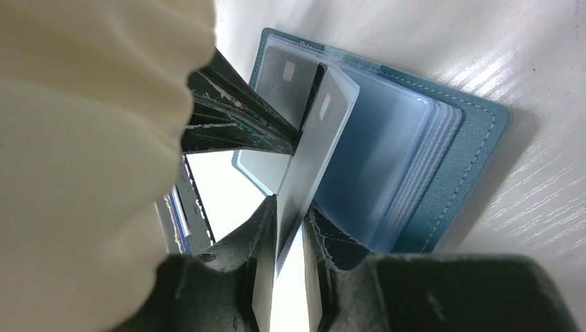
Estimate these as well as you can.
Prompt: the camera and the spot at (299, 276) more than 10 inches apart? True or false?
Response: False

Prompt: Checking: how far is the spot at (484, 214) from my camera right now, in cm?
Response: 10.6 centimeters

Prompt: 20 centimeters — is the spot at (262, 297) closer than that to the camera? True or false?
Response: True

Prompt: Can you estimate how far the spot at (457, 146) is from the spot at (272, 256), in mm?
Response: 83 millimeters

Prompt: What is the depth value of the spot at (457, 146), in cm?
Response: 10.7 centimeters

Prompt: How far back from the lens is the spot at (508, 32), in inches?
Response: 3.9 inches

